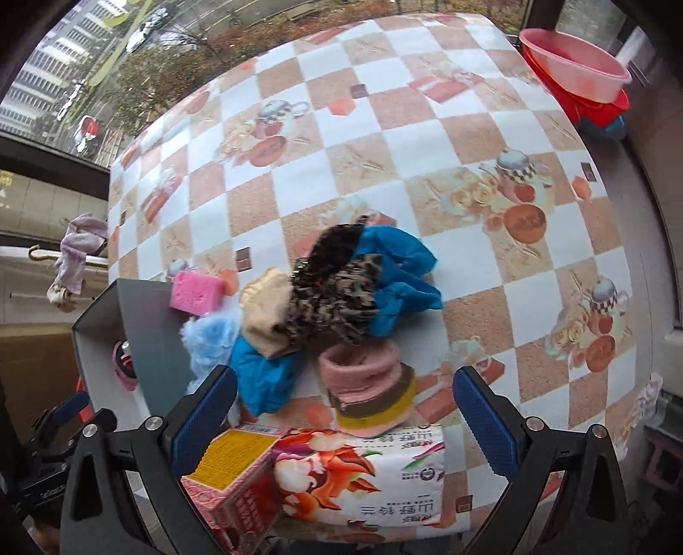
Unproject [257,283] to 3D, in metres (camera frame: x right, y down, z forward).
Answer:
(-0.079, -0.008, 0.231)

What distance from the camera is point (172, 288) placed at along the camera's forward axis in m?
0.287

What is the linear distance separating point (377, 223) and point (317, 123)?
147mm

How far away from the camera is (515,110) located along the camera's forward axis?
0.208 m

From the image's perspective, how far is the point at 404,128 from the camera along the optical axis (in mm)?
240

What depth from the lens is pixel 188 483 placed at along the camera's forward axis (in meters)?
0.138

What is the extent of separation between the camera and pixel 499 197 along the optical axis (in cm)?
21.8

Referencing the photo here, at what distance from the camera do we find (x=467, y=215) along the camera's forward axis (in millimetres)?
226

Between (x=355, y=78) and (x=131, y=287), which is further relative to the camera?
(x=355, y=78)

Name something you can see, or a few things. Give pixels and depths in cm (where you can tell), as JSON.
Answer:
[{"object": "pink basin", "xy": [576, 64]}, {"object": "pink sponge", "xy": [197, 293], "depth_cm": 26.6}, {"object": "beige elastic-edged cloth", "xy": [265, 316], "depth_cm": 19.7}, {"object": "leopard-print scrunchie", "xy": [337, 295], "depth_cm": 16.8}, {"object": "floral tissue pack", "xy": [363, 478], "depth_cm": 17.5}]

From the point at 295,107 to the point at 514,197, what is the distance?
27.5cm

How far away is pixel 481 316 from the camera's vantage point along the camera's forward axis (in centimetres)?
22.1

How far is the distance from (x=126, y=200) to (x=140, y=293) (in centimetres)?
26.2

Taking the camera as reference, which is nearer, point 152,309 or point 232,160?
point 152,309

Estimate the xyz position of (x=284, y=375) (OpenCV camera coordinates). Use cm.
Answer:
(-5.2, 7.2, 21.6)

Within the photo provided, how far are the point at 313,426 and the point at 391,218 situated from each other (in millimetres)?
226

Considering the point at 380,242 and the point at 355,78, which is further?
the point at 355,78

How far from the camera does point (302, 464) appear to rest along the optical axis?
0.618 feet
